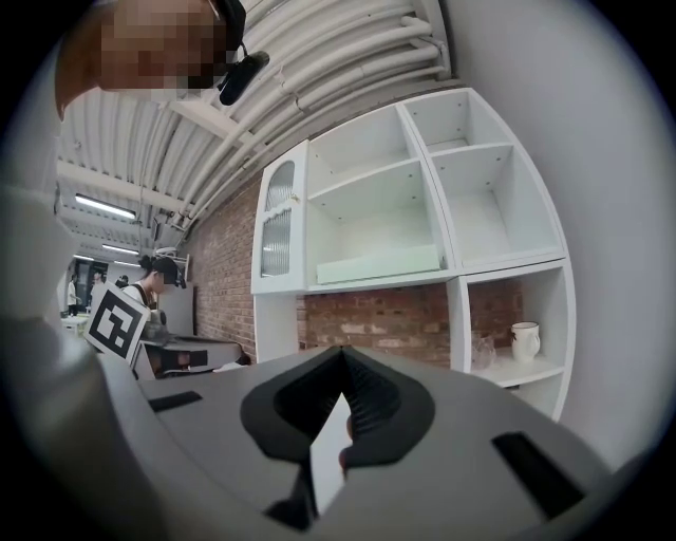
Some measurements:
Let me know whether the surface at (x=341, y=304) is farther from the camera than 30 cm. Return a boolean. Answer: true
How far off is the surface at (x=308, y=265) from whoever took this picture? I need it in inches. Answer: 19.8 in
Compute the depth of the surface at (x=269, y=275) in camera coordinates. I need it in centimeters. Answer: 56.8 cm
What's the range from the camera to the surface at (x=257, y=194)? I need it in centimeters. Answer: 132.0 cm
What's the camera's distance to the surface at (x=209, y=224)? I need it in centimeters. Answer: 192.8 cm
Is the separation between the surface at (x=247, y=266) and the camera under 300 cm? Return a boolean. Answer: true
